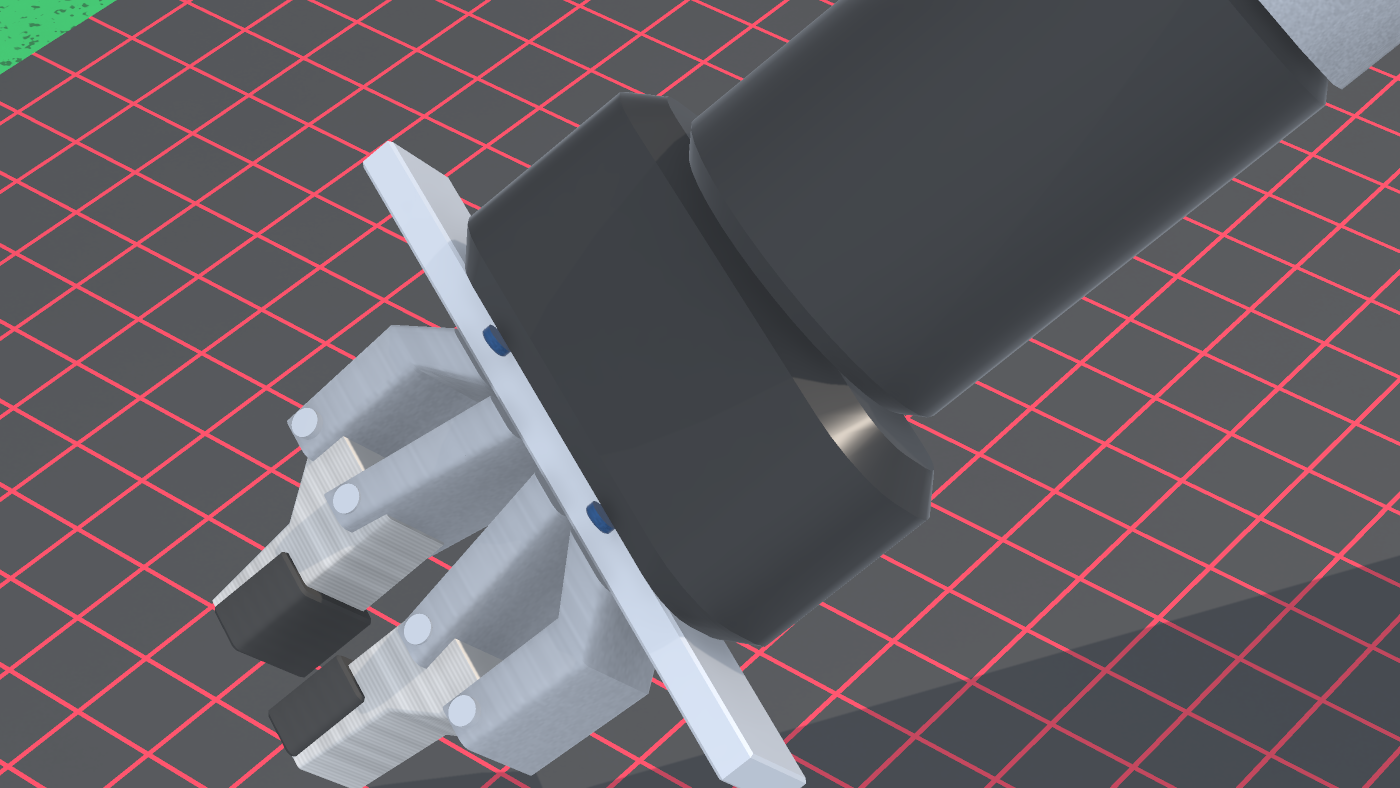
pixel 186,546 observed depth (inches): 30.1
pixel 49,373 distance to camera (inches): 31.7
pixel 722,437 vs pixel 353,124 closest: pixel 722,437
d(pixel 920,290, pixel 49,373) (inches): 12.0
